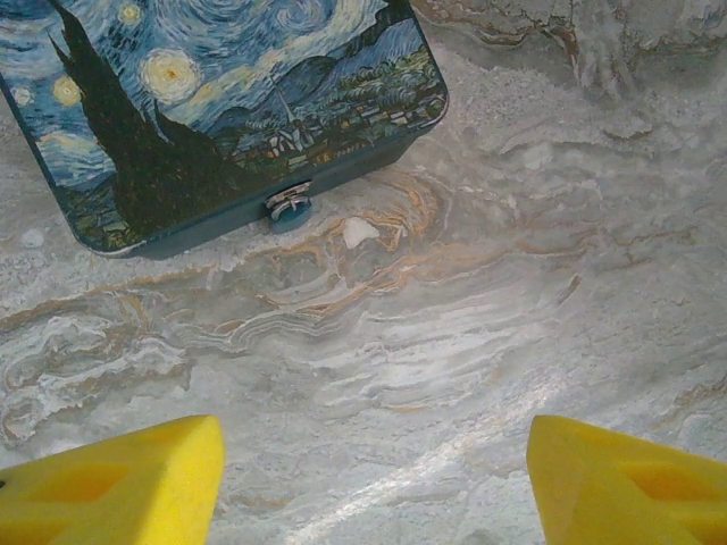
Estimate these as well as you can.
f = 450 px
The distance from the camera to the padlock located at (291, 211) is 23.8 cm.
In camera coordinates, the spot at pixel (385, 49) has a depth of 20.3 cm.
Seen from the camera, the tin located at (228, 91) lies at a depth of 18.9 cm.
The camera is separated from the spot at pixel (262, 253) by 26.3 cm.
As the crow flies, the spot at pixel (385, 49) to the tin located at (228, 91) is 7.3 cm.
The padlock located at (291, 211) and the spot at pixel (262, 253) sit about 3.9 cm from each other.
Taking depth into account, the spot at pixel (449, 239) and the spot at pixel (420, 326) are 5.8 cm apart.
